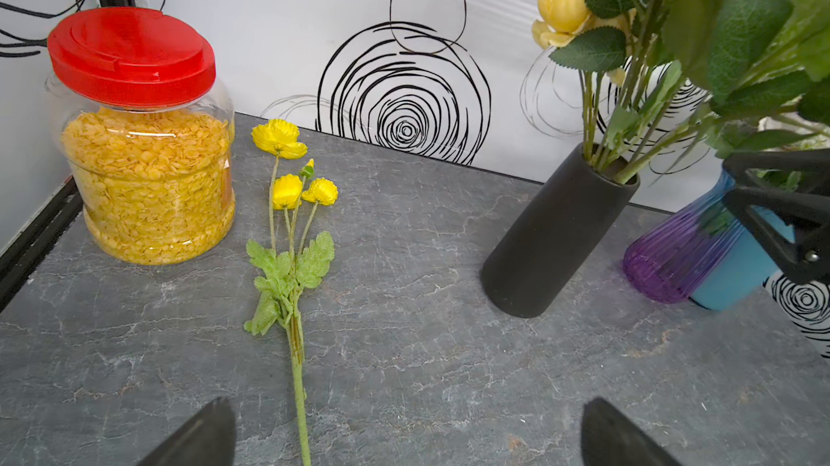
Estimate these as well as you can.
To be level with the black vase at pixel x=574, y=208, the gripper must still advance 10.5 in.
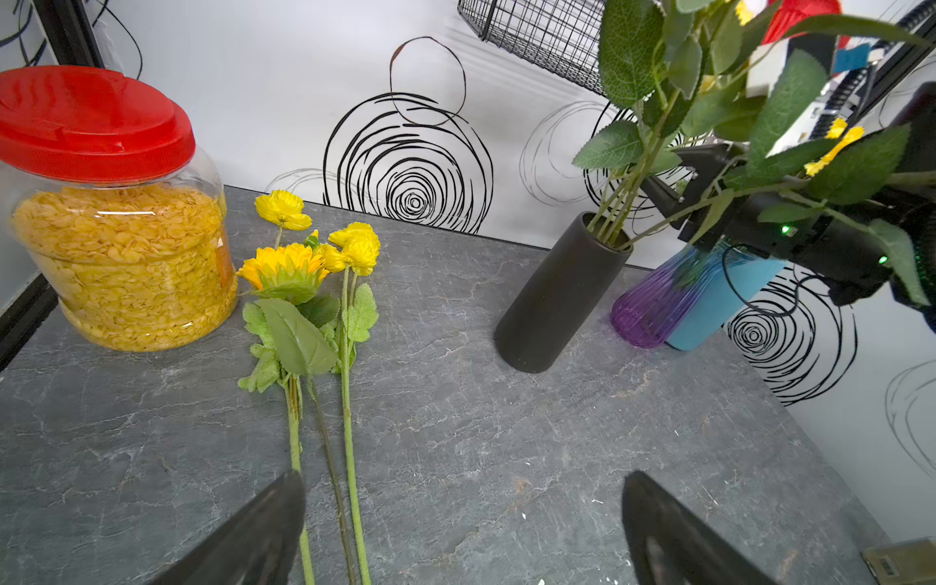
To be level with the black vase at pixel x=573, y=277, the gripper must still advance 10.6 in.
